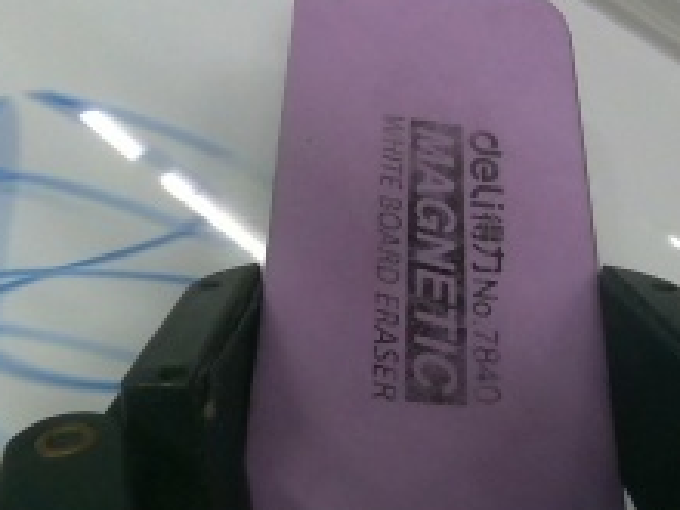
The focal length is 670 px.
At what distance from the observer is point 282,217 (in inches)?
3.42

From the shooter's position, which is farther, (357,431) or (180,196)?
(180,196)

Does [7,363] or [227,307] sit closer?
[227,307]

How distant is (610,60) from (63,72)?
0.402 ft

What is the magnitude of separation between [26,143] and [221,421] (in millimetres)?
84

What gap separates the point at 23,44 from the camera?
13.9 centimetres

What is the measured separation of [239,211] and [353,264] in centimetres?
5.0

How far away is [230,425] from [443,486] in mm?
26

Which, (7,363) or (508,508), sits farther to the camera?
(7,363)

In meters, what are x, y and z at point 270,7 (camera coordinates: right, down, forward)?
(-0.015, -0.055, 0.152)

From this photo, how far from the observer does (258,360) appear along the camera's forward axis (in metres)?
0.082

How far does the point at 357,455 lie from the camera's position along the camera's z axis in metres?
0.078

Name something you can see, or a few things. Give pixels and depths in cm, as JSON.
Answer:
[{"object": "purple whiteboard eraser", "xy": [434, 298], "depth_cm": 8.4}]

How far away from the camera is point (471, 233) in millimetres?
87

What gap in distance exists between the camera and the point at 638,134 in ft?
0.498

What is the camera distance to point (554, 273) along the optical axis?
8.6 centimetres

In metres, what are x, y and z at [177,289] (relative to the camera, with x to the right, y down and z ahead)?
(-0.029, 0.006, 0.120)

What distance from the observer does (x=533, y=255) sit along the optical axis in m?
0.087
